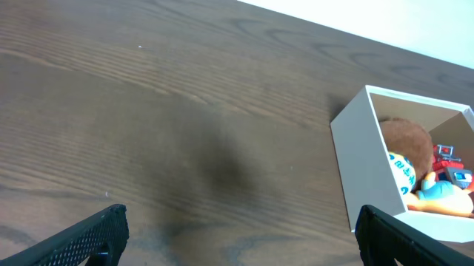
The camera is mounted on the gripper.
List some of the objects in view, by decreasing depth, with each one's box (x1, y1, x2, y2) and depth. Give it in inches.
brown plush toy: [380, 118, 433, 190]; 13.1 in
white box: [330, 86, 474, 242]; 12.2 in
white blue ball: [389, 152, 416, 195]; 11.7 in
blue orange toy figure: [404, 172, 474, 217]; 11.6 in

